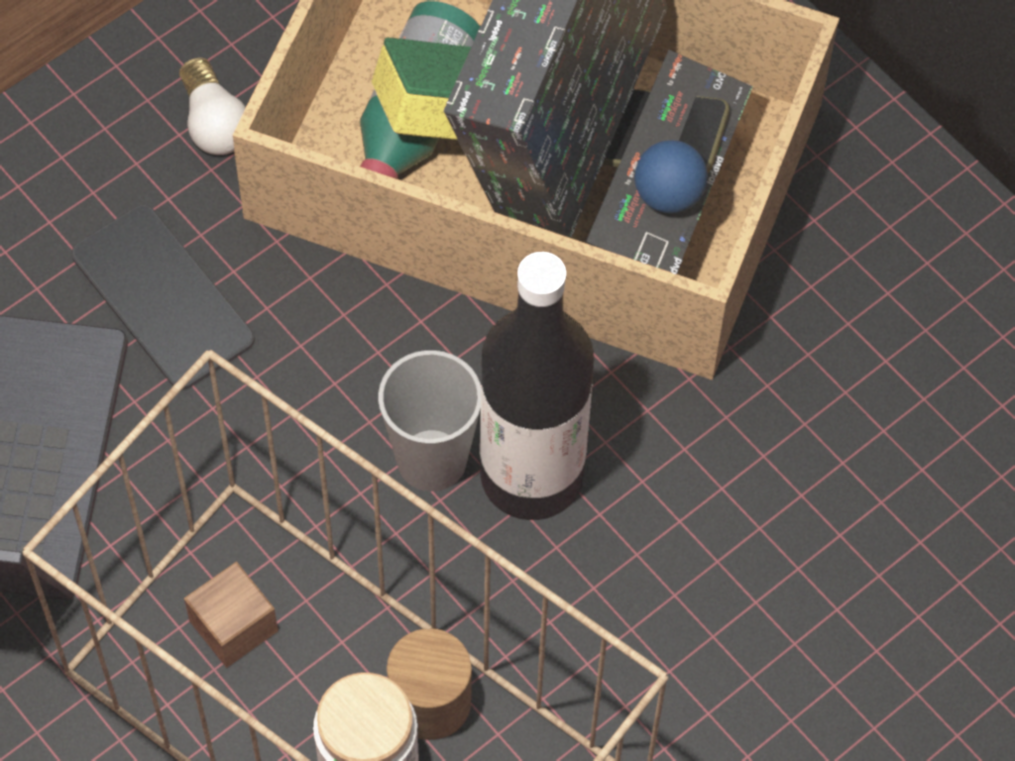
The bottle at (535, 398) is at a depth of 1.87 meters.
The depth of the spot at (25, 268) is 2.13 meters.
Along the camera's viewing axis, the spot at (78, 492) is 1.81 meters out.
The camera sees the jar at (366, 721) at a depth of 1.86 meters.
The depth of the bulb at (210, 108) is 2.14 meters.
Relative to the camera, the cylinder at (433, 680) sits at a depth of 1.91 meters.
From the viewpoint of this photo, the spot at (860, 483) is 2.06 meters away.
